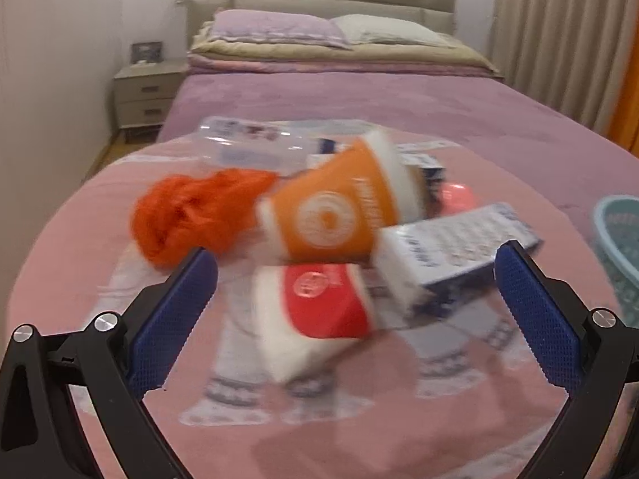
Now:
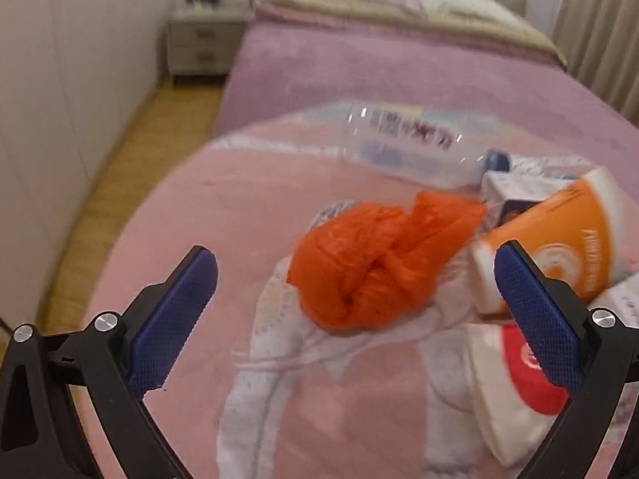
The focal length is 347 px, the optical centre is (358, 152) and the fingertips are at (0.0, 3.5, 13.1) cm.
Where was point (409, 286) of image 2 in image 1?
[200, 228]
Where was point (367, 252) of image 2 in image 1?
[171, 204]
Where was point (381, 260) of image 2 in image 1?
[182, 210]
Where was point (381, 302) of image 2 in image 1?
[183, 241]
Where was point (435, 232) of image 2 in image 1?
[223, 190]
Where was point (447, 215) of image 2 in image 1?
[234, 178]
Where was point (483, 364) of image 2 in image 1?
[263, 294]
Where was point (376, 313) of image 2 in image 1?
[179, 249]
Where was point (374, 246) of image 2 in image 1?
[176, 200]
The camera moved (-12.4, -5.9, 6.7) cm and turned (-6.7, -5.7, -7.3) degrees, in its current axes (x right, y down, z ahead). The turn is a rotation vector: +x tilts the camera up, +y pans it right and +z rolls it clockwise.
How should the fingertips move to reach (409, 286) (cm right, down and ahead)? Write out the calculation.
Match in image 1: (200, 228)
Lens distortion: too large to triangulate
Depth by eye ≈ 18.0 cm
Right of the camera ≈ 2.8 cm
Down from the camera ≈ 7.4 cm
From the fingertips = (right, down, depth) - fingertips = (2.8, 7.4, 18.0) - (0.0, 3.5, 13.1) = (2.8, 3.9, 4.9) cm
Would closing now pinch that exact spot? no
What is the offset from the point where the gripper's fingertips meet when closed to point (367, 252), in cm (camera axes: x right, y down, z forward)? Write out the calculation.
Match in image 1: (171, 204)
Lens distortion: too large to triangulate
Depth by eye ≈ 18.0 cm
Right of the camera = (x - centre x) × depth / focal length = (367 - 358) × 18.0 / 347 = 0.5 cm
Down from the camera = (y - centre y) × depth / focal length = (252 - 152) × 18.0 / 347 = 5.2 cm
From the fingertips = (right, down, depth) - fingertips = (0.5, 5.2, 18.0) - (0.0, 3.5, 13.1) = (0.5, 1.7, 4.9) cm
Would closing now pinch that exact spot? no
